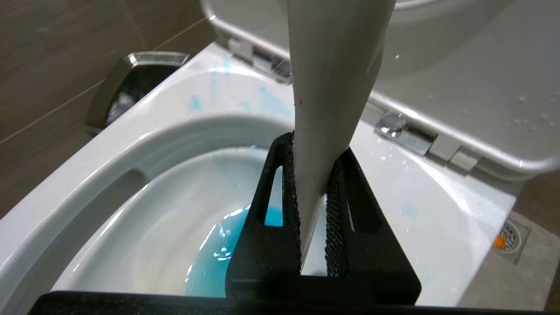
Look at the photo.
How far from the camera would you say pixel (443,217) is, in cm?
24.5 cm
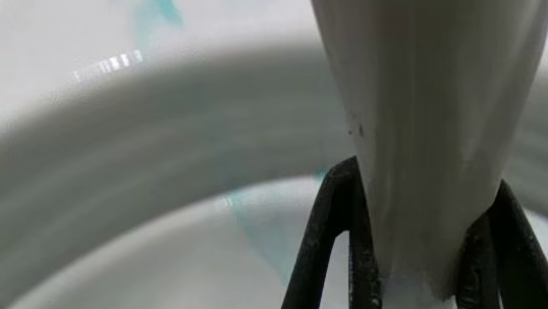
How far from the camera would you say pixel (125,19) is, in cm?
20.6 cm
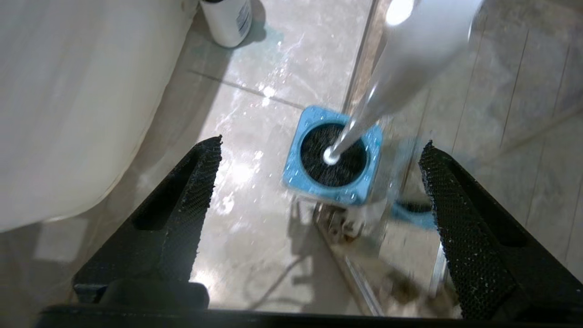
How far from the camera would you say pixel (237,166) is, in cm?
50.6 cm
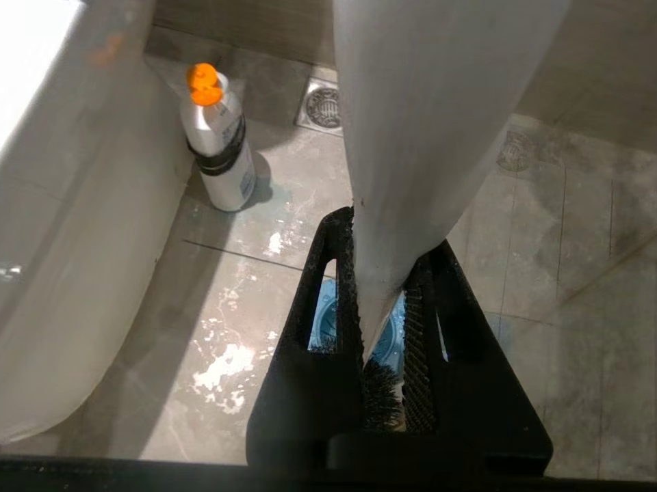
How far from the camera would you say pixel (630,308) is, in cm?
68.0 cm
